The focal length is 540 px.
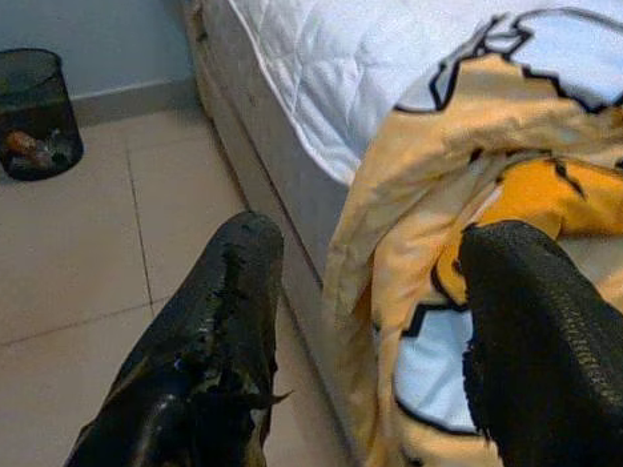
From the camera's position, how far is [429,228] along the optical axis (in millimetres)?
338

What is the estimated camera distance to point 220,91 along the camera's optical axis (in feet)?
3.971

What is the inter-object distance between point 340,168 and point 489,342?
45.2 centimetres

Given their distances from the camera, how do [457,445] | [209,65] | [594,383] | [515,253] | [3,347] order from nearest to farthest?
1. [594,383]
2. [515,253]
3. [457,445]
4. [3,347]
5. [209,65]

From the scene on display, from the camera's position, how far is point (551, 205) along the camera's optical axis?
28.2cm

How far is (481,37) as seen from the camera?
34.4cm

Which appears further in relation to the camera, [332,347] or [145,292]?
[145,292]

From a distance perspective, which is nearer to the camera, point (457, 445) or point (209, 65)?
point (457, 445)

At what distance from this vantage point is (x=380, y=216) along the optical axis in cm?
37.8

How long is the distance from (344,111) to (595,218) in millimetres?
311

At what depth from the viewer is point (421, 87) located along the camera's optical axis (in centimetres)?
35.8

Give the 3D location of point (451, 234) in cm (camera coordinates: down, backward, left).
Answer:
(0.1, -32.2, -8.4)

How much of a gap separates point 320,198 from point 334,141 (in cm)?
7.1

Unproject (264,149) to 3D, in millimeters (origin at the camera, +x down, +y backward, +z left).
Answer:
(-134, -855, 75)

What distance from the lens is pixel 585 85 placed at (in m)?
0.295

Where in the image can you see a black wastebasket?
[21, 111]

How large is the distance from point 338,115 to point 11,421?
78.0 centimetres

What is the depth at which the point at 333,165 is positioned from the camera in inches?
21.43
